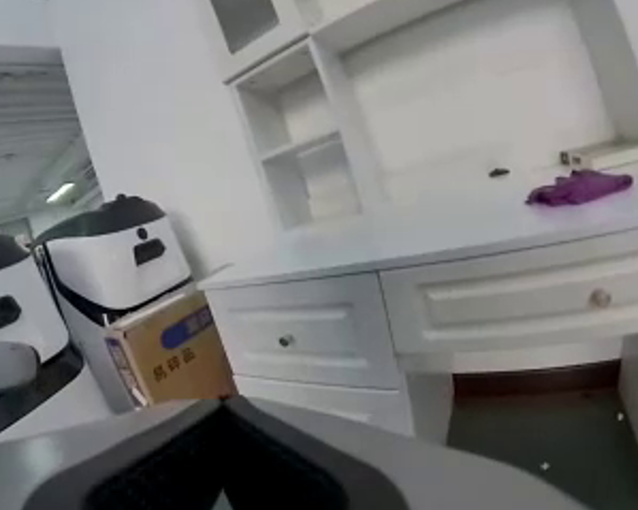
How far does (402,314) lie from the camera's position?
0.50 m

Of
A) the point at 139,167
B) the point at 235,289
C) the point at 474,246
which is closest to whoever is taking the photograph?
the point at 474,246

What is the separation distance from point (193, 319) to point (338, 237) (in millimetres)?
517

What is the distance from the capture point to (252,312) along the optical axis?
2.034ft

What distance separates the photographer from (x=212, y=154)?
120.5 centimetres

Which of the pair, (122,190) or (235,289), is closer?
(235,289)

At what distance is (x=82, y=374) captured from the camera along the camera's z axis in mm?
769

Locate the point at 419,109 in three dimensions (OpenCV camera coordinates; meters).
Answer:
(0.306, -0.416, 0.909)

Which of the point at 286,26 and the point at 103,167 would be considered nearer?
the point at 286,26

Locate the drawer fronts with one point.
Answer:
[592,299]

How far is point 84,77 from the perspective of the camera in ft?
4.52

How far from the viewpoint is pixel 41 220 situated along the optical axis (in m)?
3.62

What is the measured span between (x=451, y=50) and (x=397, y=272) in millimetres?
734

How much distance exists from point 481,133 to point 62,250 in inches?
55.65

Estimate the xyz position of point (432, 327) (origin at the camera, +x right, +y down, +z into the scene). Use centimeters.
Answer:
(17.0, 10.7, 48.3)

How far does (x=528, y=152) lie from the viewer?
0.83 m

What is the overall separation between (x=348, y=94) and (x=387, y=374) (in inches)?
29.08

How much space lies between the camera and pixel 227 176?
1.21 m
